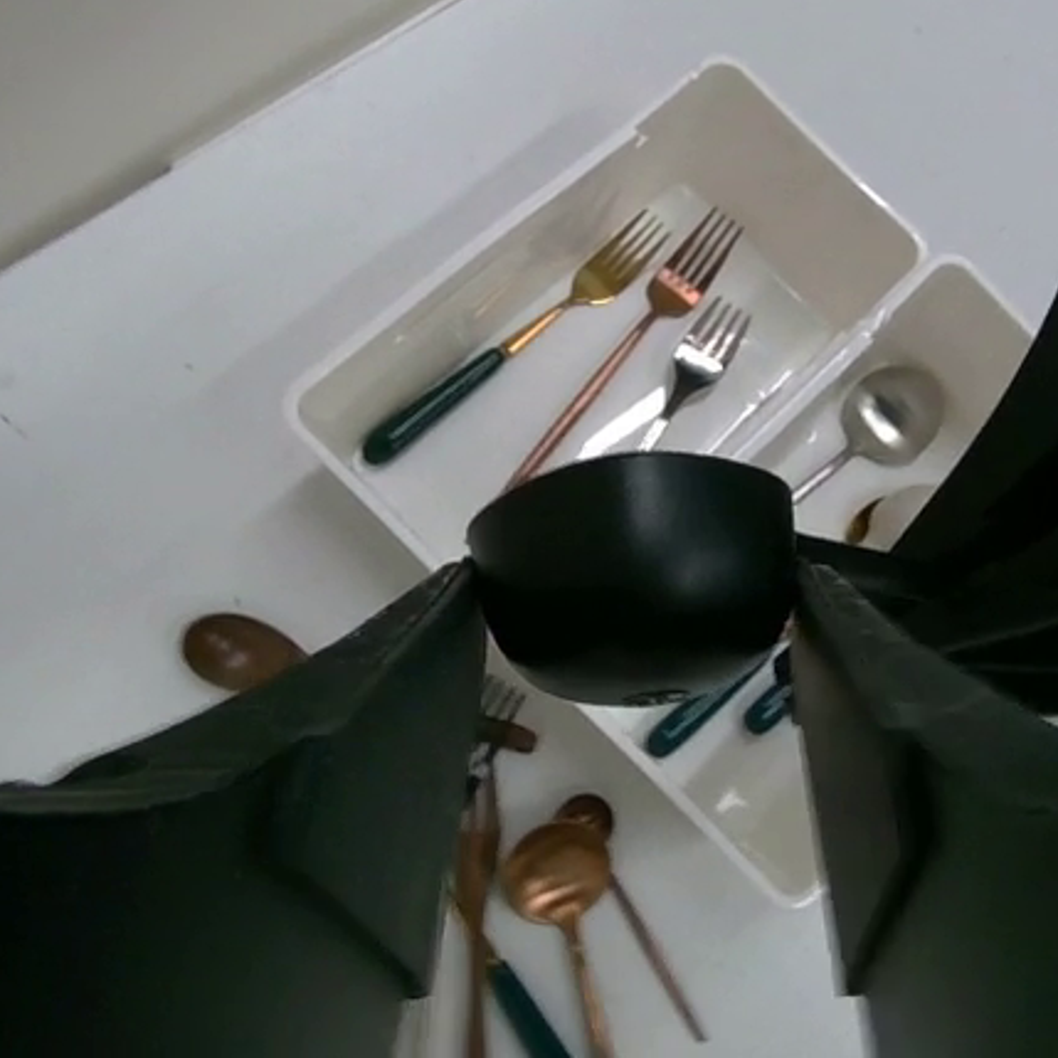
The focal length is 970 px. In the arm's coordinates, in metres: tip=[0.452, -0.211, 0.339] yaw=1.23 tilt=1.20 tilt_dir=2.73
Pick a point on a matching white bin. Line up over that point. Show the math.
Matching white bin: pixel (812, 159)
Spot straight below the gripper: (632, 584)
Error right in the image ~ 0.117 m
Error up in the image ~ 0.253 m
Image right, in the arm's axes = (cos(yaw), sin(yaw)) = (cos(1.23), sin(1.23)) = (0.334, 0.942)
Image up, in the arm's axes = (-sin(yaw), cos(yaw)) = (-0.942, 0.334)
Move = error right * image right + error up * image up = 0.117 * (0.334, 0.942) + 0.253 * (-0.942, 0.334) = (-0.199, 0.195) m
Target = tip + move = (0.452, -0.211) + (-0.199, 0.195) = (0.253, -0.016) m
Distance to move = sqrt((-0.199)**2 + 0.195**2) = 0.279 m
Lined up before the move (within 0.02 m)? 0.279 >= 0.02, so no
